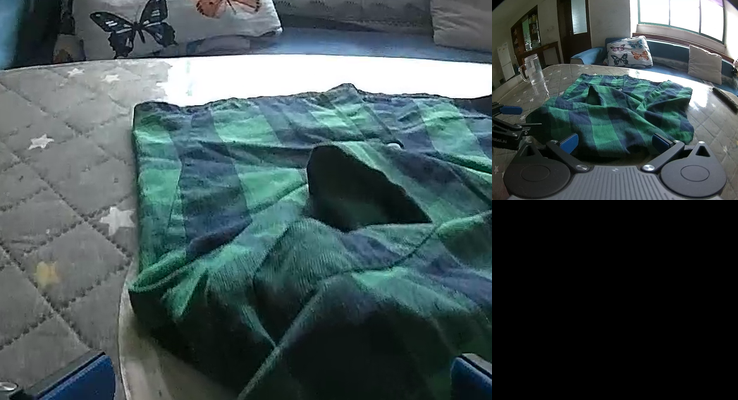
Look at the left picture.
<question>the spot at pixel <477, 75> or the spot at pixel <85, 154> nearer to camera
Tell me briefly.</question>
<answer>The spot at pixel <85, 154>, I think.</answer>
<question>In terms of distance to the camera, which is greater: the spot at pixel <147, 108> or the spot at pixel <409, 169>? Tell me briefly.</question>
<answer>It's the spot at pixel <147, 108>.</answer>
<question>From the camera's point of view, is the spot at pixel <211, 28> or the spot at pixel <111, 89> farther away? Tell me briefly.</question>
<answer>The spot at pixel <211, 28> is further.</answer>
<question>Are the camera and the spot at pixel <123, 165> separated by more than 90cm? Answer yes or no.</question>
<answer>no</answer>
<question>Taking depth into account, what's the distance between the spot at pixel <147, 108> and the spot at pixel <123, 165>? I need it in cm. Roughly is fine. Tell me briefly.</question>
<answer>Looks like 7cm.</answer>
